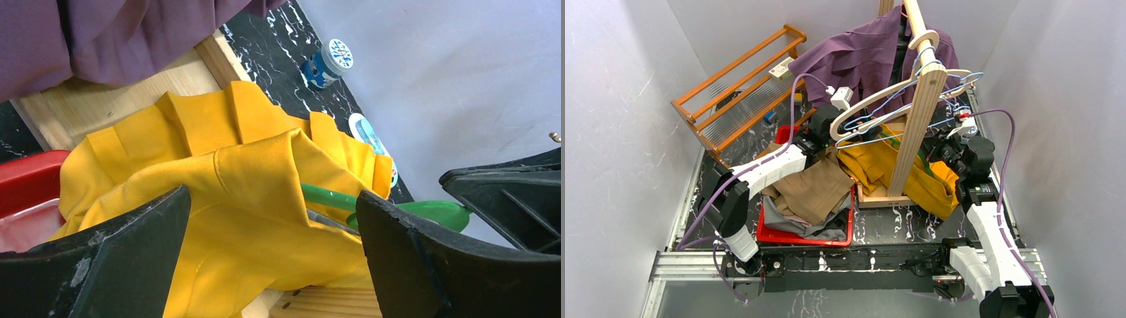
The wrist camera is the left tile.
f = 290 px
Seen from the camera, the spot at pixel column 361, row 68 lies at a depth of 23.8 in.
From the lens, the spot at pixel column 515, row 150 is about 19.2 in away.
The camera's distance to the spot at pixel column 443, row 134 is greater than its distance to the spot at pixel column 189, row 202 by 15.8 in.
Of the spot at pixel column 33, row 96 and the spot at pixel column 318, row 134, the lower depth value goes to the spot at pixel column 33, row 96.
